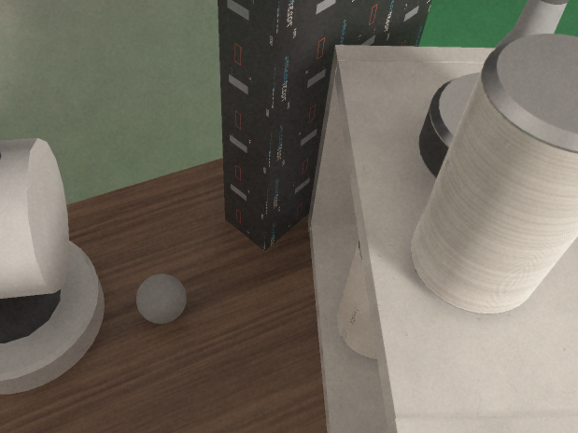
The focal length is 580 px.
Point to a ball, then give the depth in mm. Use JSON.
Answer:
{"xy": [161, 299], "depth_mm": 476}

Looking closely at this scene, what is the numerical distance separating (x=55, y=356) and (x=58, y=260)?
0.289 feet

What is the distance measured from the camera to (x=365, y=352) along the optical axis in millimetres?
470

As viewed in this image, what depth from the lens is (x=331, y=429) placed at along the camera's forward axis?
1.452 ft

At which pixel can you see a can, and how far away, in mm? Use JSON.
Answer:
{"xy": [528, 167], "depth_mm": 211}

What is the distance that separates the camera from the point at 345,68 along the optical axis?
1.329ft

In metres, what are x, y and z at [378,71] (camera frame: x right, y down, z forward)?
(0.062, -0.101, 0.406)

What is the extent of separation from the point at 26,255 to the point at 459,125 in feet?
0.867

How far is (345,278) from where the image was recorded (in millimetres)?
527

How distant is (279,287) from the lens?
1.759 feet

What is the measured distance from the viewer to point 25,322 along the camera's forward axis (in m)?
0.440

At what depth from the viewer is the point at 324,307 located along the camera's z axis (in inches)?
19.97

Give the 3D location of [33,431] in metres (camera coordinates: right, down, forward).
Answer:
(-0.198, 0.167, 0.442)

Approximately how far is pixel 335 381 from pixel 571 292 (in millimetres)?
217

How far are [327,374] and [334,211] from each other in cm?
15.5

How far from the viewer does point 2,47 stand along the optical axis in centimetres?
66.7
